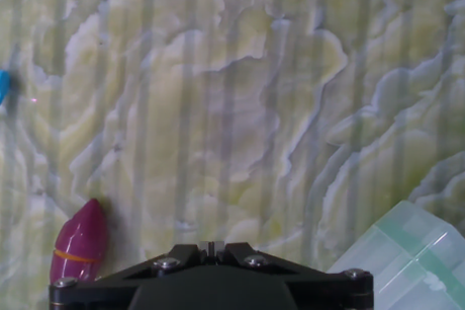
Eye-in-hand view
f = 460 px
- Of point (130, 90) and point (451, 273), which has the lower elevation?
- Point (130, 90)
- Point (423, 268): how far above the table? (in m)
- 0.10 metres
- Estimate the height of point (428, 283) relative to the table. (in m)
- 0.10 metres
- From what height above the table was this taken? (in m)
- 0.42 metres
